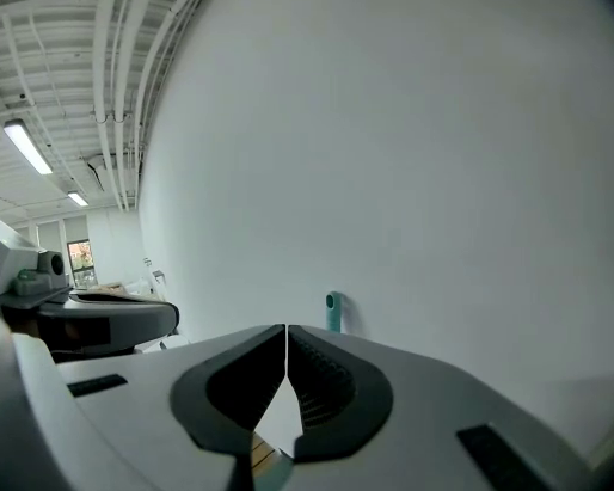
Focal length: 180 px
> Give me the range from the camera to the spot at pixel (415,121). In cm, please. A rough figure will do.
16
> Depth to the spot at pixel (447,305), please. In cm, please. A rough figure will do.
19
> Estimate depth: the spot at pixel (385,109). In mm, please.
180
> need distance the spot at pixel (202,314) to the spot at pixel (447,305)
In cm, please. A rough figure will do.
97
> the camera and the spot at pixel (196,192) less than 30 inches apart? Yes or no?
yes
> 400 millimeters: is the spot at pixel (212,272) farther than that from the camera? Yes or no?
yes
